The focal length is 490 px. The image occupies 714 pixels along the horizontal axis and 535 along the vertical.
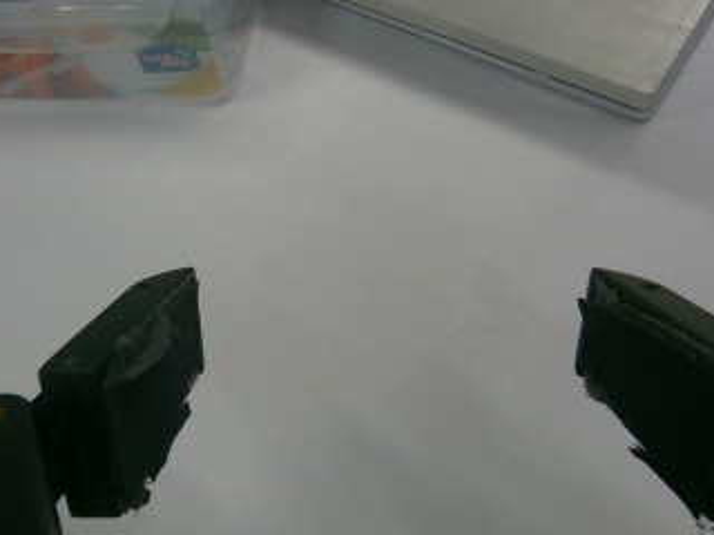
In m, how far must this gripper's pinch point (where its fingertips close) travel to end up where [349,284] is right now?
0.090

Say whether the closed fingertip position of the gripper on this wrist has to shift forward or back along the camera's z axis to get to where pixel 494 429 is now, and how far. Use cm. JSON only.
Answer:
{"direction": "forward", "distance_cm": 5.9}

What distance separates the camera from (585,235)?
0.213 metres

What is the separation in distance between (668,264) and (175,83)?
0.247m

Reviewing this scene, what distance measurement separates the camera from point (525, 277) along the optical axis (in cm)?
20.3

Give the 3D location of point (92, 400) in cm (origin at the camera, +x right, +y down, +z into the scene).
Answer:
(-3.5, 1.7, 6.2)

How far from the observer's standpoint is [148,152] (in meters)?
0.246

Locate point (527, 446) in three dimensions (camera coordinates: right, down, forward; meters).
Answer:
(0.059, 0.062, 0.168)

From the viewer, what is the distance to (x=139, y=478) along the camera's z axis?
0.228 ft

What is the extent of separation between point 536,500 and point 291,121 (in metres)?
0.204

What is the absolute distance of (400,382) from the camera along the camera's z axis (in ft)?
0.592

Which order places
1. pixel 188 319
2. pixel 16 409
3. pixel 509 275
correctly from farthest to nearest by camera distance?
pixel 509 275 > pixel 188 319 > pixel 16 409

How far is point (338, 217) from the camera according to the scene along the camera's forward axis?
22.1cm

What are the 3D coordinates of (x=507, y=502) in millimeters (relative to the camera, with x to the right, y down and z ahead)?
(49, 77, 159)

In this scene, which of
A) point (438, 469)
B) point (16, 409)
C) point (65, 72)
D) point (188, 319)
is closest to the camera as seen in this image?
point (16, 409)

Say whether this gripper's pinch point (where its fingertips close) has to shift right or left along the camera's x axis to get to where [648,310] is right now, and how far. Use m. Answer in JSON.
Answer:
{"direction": "right", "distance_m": 0.042}

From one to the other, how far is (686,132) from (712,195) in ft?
0.133

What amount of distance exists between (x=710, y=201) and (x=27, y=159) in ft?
1.086

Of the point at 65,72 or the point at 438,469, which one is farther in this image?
the point at 65,72

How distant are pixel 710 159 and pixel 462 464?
193 mm

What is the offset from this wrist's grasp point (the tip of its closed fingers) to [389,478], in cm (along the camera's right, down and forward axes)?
(0.4, 6.4, 5.0)

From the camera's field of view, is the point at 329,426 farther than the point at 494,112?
No

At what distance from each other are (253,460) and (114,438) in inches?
4.36

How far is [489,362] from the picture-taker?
0.184 m

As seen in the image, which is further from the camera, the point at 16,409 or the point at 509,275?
the point at 509,275

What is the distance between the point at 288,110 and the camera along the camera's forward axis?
26.1cm

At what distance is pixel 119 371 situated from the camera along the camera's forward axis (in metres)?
0.067
